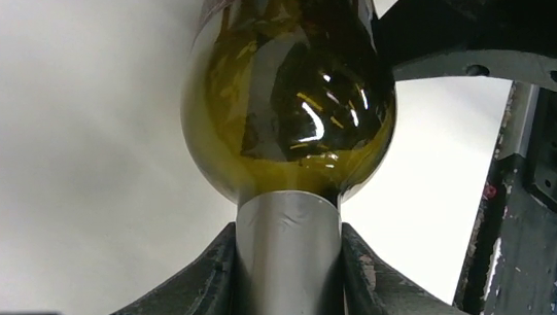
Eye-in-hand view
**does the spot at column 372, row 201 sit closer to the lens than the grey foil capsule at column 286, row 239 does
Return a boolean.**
False

